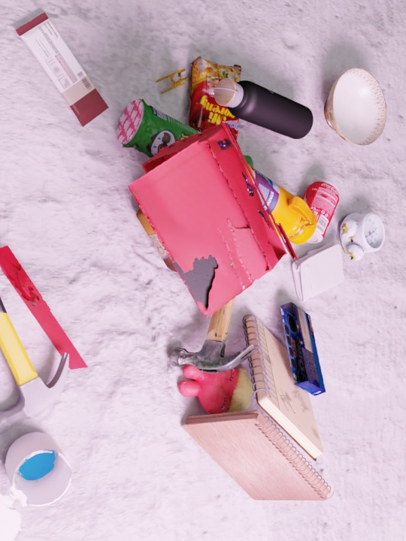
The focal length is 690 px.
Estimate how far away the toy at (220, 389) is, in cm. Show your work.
Edges: (178, 388), (253, 390)
Real size parallel to the image plane ≈ 12.2 cm
Size in the image = sqrt((253 - 178)^2 + (390 - 388)^2) = 75 px
Distance from the camera = focal length * real size / size in the image = 690 * 12.2 / 75 = 112.2 cm
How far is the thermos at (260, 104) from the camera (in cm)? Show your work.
Edges: (209, 84), (310, 129)
Real size parallel to the image plane ≈ 18.4 cm
Size in the image = sqrt((310 - 209)^2 + (129 - 84)^2) = 111 px
Distance from the camera = focal length * real size / size in the image = 690 * 18.4 / 111 = 114.4 cm
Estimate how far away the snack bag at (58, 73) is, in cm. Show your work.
Edges: (29, 20), (96, 116)
Real size parallel to the image plane ≈ 17.0 cm
Size in the image = sqrt((96 - 29)^2 + (116 - 20)^2) = 117 px
Distance from the camera = focal length * real size / size in the image = 690 * 17.0 / 117 = 100.3 cm
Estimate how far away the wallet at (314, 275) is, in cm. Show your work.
Edges: (293, 280), (343, 263)
Real size parallel to the image plane ≈ 9.7 cm
Size in the image = sqrt((343 - 293)^2 + (280 - 263)^2) = 53 px
Distance from the camera = focal length * real size / size in the image = 690 * 9.7 / 53 = 126.3 cm
